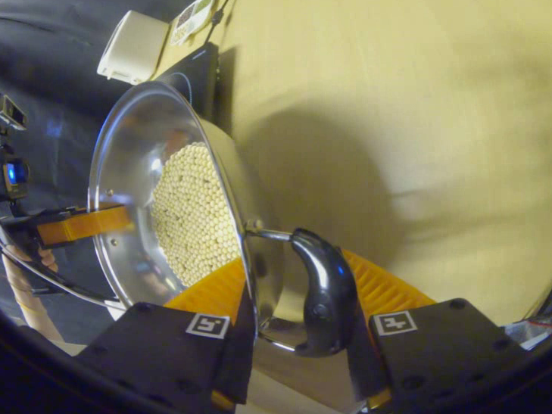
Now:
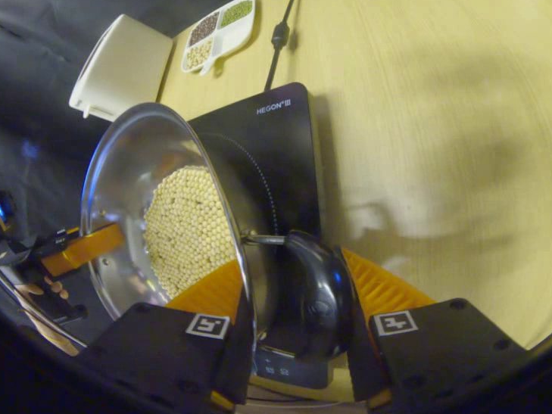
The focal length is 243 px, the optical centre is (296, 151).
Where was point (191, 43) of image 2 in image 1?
[178, 26]
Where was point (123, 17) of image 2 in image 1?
[131, 12]
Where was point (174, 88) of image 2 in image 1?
[167, 57]
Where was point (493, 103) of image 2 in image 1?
[321, 35]
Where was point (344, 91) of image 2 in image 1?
[245, 45]
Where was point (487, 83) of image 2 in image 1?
[322, 24]
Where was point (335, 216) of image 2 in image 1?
[229, 114]
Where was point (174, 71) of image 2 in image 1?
[168, 45]
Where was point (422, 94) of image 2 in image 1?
[280, 39]
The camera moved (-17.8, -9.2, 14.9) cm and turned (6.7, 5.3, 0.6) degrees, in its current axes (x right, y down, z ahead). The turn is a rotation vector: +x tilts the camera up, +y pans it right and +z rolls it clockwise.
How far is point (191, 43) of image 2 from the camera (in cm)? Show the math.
In image 1: (178, 26)
Lens distortion: too large to triangulate
Estimated depth ≈ 39.0 cm
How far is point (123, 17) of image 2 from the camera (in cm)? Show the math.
In image 1: (131, 12)
Lens distortion: too large to triangulate
Estimated depth ≈ 32.0 cm
